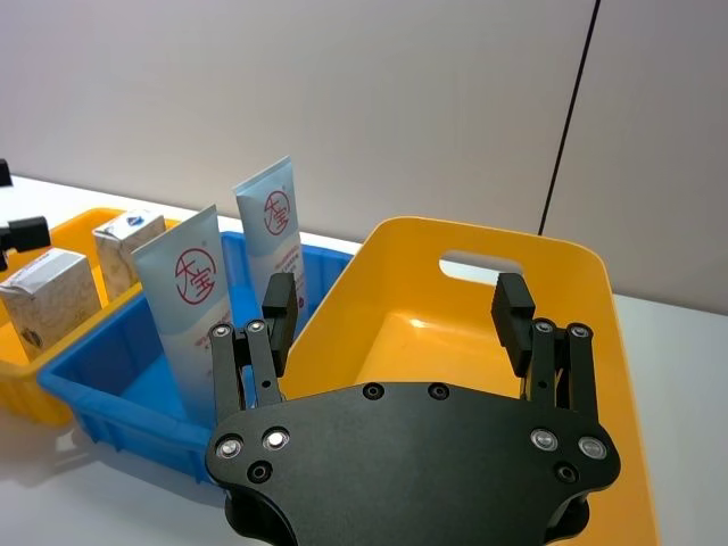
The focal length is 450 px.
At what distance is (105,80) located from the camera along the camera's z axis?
59.2 centimetres

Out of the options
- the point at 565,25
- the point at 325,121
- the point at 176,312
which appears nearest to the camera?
the point at 176,312

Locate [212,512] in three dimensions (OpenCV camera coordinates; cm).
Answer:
(-10.6, 16.6, 30.5)

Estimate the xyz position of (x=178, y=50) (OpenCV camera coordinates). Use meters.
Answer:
(-0.229, -0.270, 0.540)

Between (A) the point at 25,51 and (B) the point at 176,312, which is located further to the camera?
(A) the point at 25,51

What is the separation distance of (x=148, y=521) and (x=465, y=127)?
1.493ft

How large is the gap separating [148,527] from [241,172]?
17.06 inches

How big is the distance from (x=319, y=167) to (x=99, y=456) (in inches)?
14.97

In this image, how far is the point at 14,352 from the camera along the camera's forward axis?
42.9 cm

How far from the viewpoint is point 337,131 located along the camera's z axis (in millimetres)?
528

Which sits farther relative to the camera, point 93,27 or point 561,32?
point 93,27

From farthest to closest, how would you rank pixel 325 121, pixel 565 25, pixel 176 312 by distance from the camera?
1. pixel 325 121
2. pixel 565 25
3. pixel 176 312

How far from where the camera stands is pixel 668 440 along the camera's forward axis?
0.366 m

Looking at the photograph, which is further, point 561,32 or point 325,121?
point 325,121

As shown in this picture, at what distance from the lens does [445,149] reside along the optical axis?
50.3 centimetres

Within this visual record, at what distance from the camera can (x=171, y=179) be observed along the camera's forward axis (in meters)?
0.651

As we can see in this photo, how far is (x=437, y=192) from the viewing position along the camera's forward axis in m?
0.533

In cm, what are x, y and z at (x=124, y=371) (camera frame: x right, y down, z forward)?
(-20.9, 8.6, 38.3)

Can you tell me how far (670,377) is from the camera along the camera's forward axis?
424 millimetres

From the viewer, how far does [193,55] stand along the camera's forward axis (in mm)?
537

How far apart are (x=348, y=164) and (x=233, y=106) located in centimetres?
16.2

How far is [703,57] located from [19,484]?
648 millimetres

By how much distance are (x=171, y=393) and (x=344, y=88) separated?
361mm
